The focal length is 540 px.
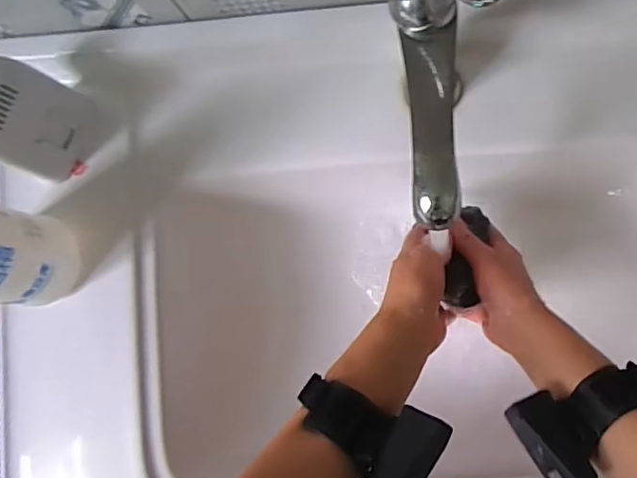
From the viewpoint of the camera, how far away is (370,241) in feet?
2.009

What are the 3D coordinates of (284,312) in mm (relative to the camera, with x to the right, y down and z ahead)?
(-32, 80, 582)

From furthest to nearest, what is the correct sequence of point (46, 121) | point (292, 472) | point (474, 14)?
1. point (46, 121)
2. point (474, 14)
3. point (292, 472)

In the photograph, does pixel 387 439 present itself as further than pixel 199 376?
No

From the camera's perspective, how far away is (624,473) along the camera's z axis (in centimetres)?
31.6

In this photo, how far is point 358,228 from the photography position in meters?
0.610

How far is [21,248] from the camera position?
1.535 ft

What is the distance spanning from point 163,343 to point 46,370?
0.336 feet

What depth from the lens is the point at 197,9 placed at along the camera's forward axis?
0.491 meters

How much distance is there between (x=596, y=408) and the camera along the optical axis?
336mm

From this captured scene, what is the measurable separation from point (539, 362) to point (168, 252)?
348 mm

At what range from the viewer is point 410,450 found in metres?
0.337

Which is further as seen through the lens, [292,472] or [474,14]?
[474,14]

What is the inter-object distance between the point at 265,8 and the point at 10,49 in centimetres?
24.9

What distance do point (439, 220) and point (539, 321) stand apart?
119mm

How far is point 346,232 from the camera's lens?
60.8 cm

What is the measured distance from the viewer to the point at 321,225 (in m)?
0.602

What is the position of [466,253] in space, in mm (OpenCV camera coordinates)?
(125, 13, 440)

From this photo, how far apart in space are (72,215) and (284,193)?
0.622 ft

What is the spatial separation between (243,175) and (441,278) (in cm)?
25.1

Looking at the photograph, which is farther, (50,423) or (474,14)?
(50,423)

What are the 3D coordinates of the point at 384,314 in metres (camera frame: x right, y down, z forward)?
(0.050, 0.056, 0.388)

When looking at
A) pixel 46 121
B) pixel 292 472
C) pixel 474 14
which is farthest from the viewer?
pixel 46 121
